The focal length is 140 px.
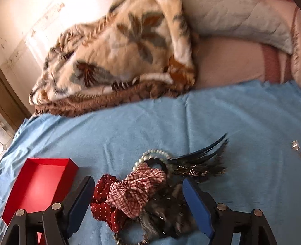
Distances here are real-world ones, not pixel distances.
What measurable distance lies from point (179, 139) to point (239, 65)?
1.010 ft

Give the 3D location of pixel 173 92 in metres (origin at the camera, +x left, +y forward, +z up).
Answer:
(-0.065, 0.388, 0.086)

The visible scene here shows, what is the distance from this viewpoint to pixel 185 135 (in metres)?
0.268

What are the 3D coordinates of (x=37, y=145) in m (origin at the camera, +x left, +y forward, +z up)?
(0.441, 0.409, -0.074)

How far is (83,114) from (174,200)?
443 mm

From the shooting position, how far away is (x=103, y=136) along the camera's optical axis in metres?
0.332

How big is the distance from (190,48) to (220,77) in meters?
0.141

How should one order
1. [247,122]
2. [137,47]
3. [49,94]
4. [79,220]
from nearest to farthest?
[79,220], [247,122], [137,47], [49,94]

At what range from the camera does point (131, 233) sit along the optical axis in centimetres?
15.4

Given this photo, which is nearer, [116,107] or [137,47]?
[137,47]

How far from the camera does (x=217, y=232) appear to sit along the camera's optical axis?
47mm

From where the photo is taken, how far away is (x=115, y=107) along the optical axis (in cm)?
43.3

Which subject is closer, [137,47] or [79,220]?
[79,220]

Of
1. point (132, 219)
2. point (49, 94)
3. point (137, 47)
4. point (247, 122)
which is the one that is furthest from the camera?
point (49, 94)

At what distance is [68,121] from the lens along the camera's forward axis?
0.458 metres

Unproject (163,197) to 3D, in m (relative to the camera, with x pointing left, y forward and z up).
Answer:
(-0.015, 0.129, -0.077)

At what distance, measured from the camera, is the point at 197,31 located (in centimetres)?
28.8

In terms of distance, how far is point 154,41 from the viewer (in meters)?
0.315

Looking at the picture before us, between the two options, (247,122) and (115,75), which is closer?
(247,122)

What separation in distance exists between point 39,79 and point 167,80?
0.610m

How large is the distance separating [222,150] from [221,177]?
4.3cm

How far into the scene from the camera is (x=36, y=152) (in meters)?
0.364

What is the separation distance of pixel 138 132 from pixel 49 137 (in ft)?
1.215
